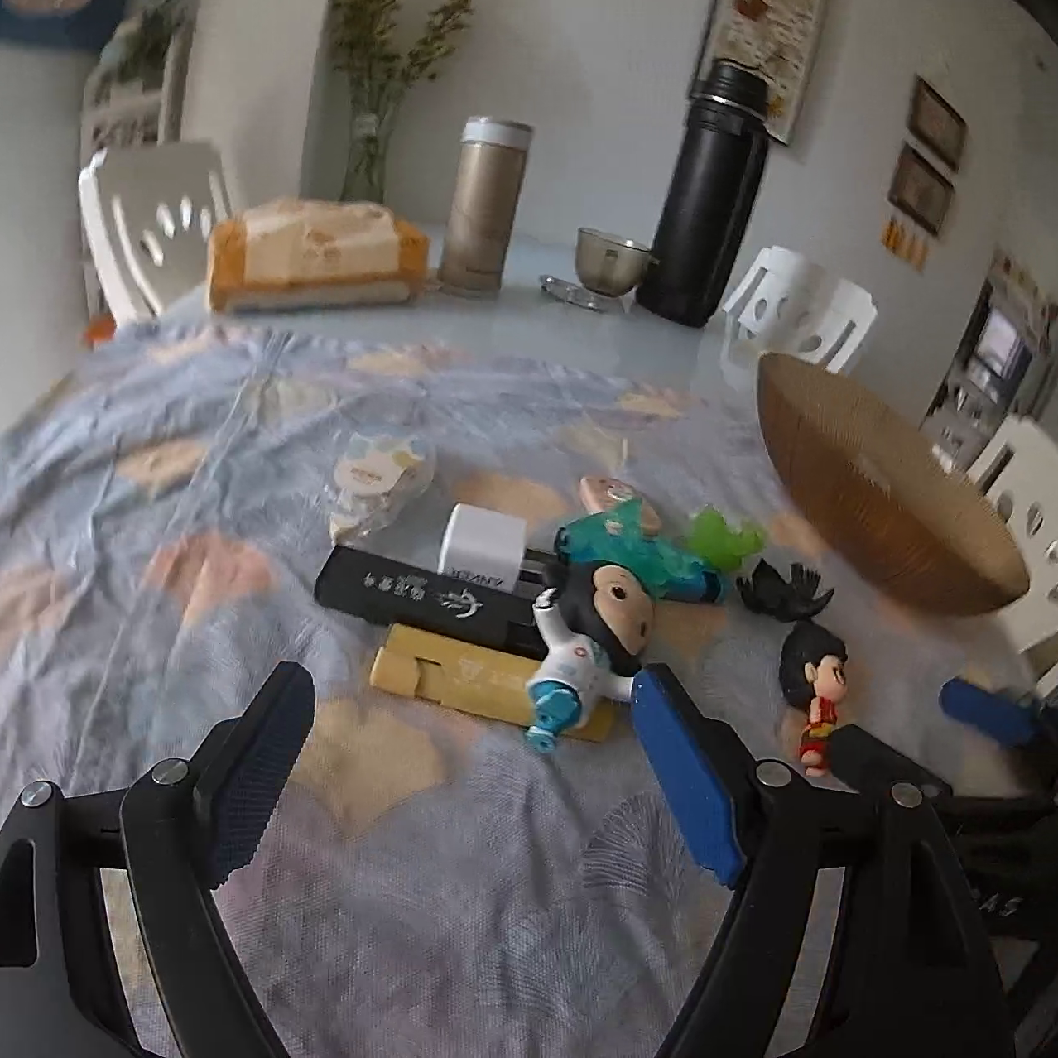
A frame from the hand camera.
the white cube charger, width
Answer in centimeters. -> Just about 3.0 cm.
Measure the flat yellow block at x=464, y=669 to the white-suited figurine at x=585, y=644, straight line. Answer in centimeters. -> It comes to 3.9 cm.
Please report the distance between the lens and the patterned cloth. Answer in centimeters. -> Somewhere near 17.5 cm.
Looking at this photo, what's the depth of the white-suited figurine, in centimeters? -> Close to 15.2 cm.
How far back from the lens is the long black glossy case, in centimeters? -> Depth: 17.6 cm.
